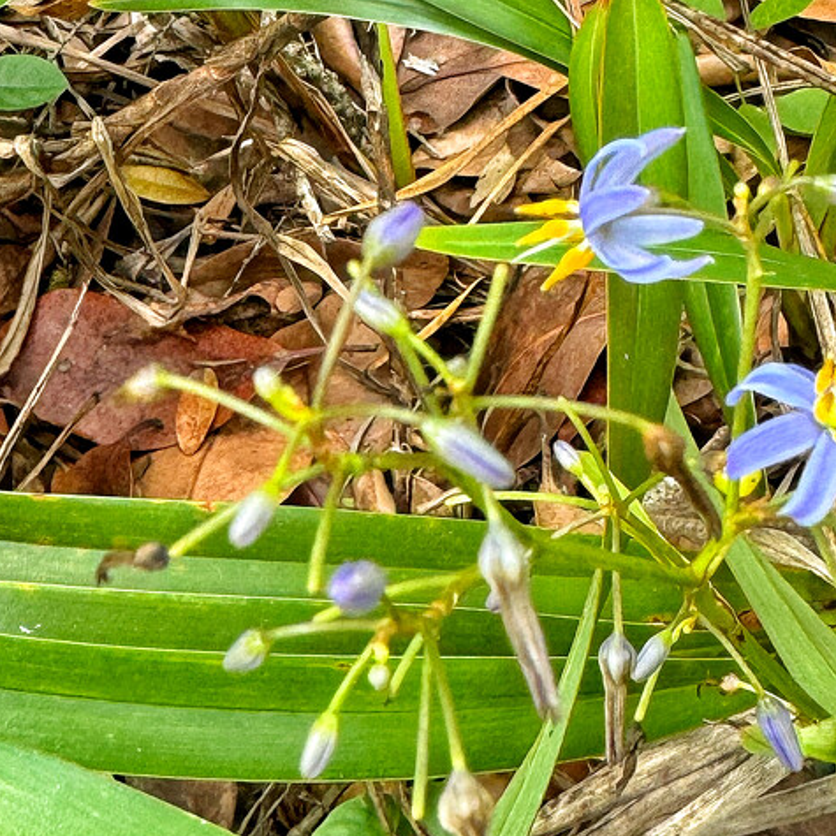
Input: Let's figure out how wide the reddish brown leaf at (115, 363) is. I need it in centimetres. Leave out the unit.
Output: 3.3
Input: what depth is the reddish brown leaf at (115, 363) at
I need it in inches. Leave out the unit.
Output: 16.1
